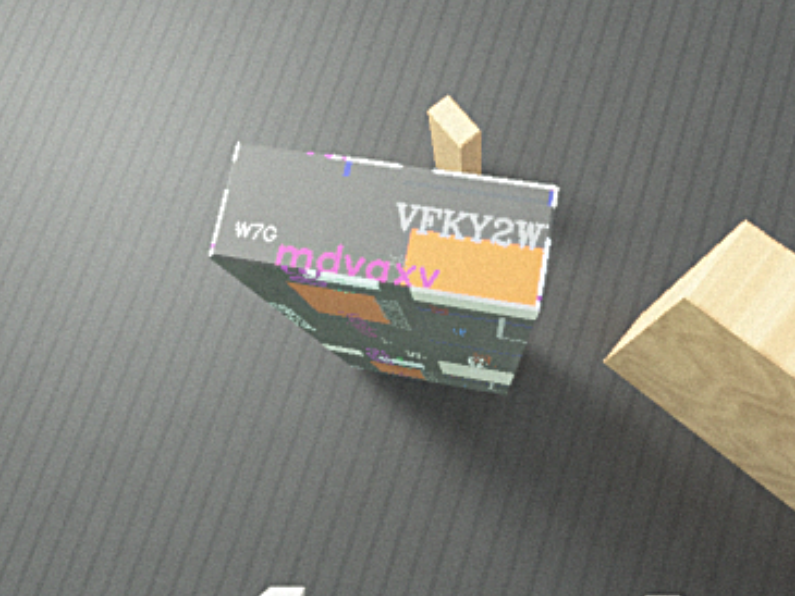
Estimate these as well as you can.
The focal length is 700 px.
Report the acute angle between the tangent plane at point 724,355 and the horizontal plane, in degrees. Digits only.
90
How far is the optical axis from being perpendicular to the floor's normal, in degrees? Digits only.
75
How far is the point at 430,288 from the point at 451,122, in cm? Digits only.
15.4
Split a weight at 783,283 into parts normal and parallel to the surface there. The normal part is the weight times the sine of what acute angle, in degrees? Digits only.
90
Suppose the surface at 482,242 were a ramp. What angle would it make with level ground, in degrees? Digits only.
0
